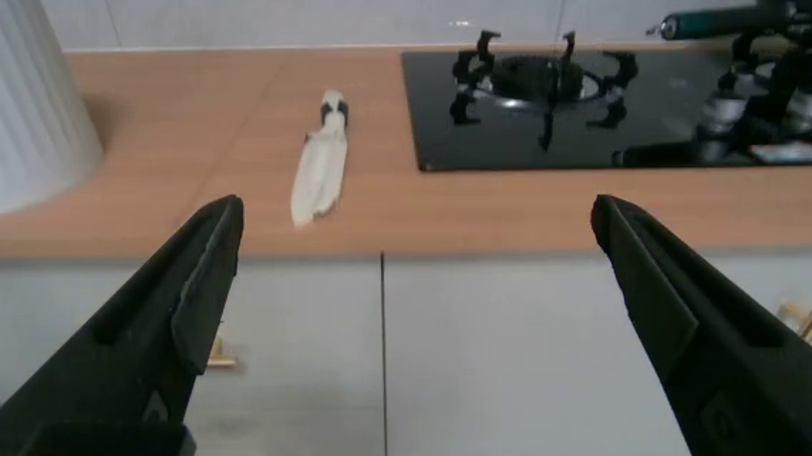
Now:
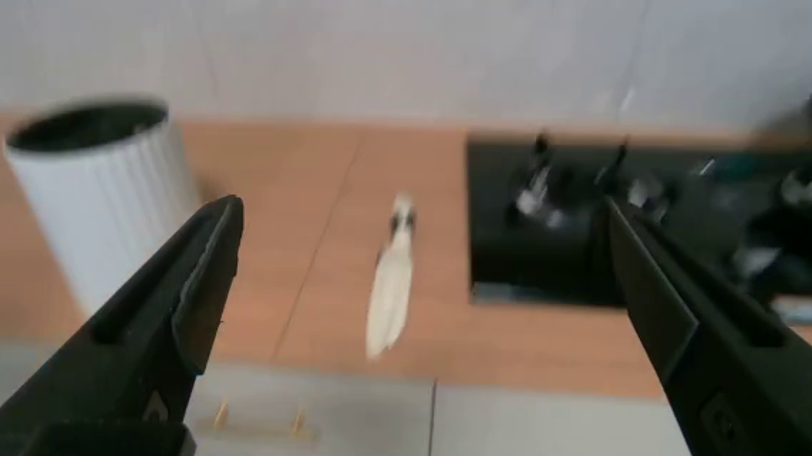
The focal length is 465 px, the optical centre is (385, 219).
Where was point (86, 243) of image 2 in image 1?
out of view
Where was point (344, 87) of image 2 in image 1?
[264, 11]
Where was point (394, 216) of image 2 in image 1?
[324, 105]
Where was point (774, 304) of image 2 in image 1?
[751, 150]
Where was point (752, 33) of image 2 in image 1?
out of view
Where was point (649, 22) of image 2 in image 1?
out of view
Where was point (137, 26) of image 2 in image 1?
out of view
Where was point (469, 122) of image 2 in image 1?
[405, 43]
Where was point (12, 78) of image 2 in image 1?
out of view
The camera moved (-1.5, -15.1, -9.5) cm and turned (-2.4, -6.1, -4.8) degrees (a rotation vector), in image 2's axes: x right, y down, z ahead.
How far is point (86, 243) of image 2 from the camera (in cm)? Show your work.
Match in image 1: out of view, so can't triangulate
Depth by eye ≈ 41.9 cm
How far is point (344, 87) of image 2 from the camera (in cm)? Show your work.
Match in image 1: (264, 11)
Lens distortion: small
With the camera's turn undone = (264, 11) rotated by (2.4, 6.1, 4.8) degrees = (332, -16)
Parallax in y = -16 - 87 = -103 px
Pixels from centre = -16 - 219 = -235 px
Depth = (focal length * move down - pixels from centre * move ahead) / parallax = (465 * (-15.1) - (-235) * (-9.5)) / (-103) = (-7021.5 - 2232.5) / (-103) = -9254 / (-103) = 89.8 cm
